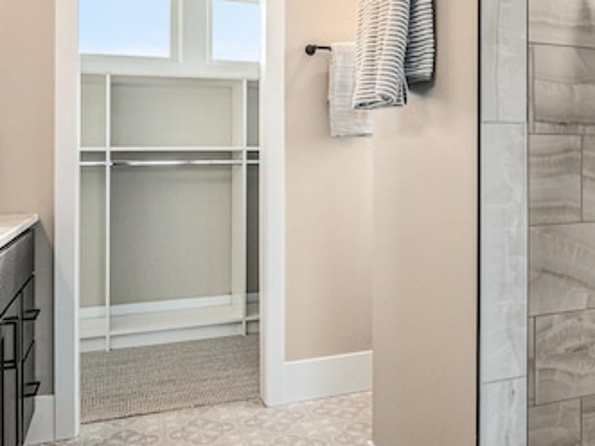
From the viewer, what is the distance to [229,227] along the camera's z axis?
4385 millimetres

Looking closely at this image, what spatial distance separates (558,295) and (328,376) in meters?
1.34

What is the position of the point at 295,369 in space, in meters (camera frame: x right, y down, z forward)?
(0.00, 0.69, 3.04)

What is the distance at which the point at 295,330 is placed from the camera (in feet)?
9.97

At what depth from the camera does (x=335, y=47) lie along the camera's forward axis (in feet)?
9.29

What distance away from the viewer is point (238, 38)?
4.31 meters

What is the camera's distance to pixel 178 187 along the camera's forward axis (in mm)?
4255

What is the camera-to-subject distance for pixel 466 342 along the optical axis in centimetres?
157

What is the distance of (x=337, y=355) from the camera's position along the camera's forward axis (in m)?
3.11

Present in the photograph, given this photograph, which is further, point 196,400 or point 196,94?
point 196,94

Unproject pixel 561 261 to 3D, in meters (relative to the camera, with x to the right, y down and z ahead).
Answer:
(0.92, 0.13, 2.07)

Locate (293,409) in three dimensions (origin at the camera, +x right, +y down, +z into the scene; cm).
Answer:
(0, 85, 296)

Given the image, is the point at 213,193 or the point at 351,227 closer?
the point at 351,227

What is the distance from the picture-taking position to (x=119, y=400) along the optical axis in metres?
3.13

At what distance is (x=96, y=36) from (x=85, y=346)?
1.96 meters

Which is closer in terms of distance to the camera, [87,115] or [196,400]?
[196,400]

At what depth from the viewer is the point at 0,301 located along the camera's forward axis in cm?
191

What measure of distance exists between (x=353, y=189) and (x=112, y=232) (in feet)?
6.21

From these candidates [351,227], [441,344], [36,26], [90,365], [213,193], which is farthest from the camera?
[213,193]

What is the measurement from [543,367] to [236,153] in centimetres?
271

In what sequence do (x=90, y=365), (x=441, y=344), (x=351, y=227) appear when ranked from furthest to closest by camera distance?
(x=90, y=365) → (x=351, y=227) → (x=441, y=344)

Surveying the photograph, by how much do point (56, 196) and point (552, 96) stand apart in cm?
200

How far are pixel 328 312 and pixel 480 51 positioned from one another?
186 cm
